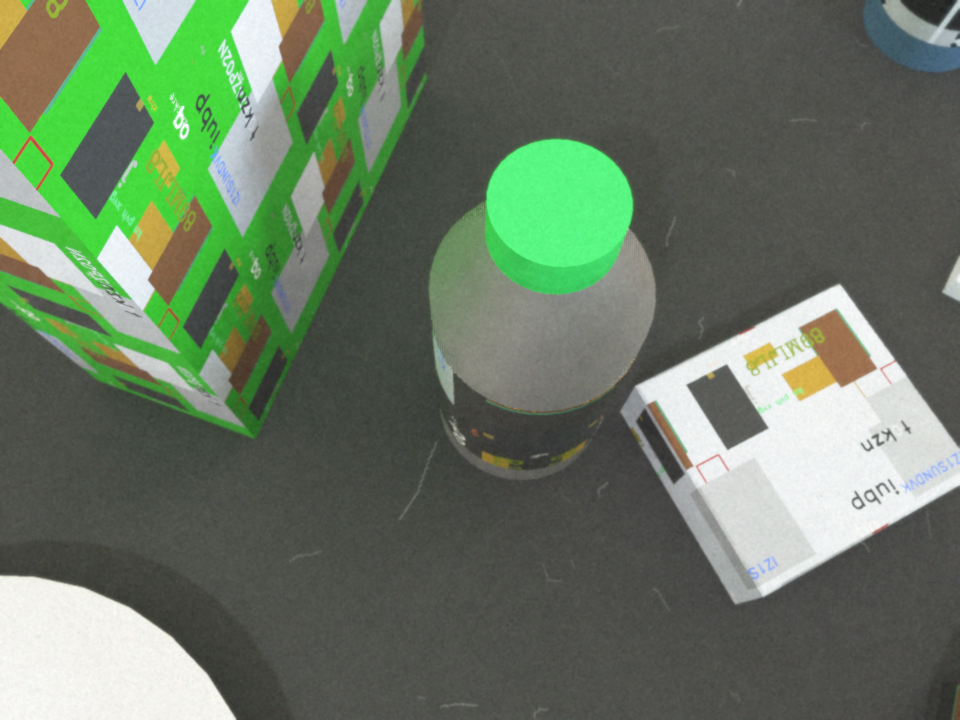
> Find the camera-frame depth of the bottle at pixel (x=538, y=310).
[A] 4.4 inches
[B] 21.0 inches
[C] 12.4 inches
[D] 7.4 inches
[D] 7.4 inches
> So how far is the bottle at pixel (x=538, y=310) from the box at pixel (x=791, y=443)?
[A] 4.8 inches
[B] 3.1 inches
[A] 4.8 inches
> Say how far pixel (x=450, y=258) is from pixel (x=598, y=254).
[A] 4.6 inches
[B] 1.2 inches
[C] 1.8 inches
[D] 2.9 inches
[C] 1.8 inches
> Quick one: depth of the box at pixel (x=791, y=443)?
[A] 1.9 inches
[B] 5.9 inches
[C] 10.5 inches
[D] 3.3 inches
[C] 10.5 inches
